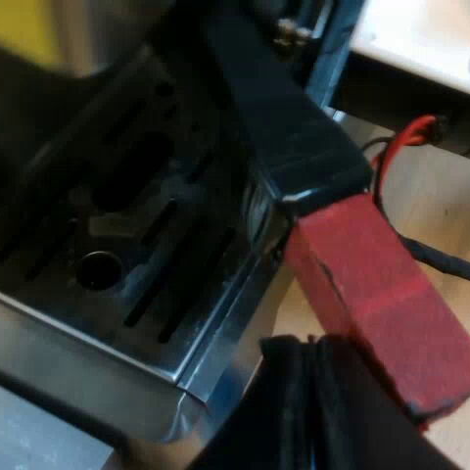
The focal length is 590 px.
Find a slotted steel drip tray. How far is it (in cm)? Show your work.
Position in the image: (117, 240)
Edges: (48, 147), (240, 284)
Size in the image = √((240 - 48)² + (284 - 147)²) = 236 px
True size ≈ 11.6 cm
Distance = focal length · true size / size in the image = 590 · 11.6 / 236 = 29.0 cm
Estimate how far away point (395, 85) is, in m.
0.18
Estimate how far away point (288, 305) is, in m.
0.33
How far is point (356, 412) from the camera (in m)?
0.09
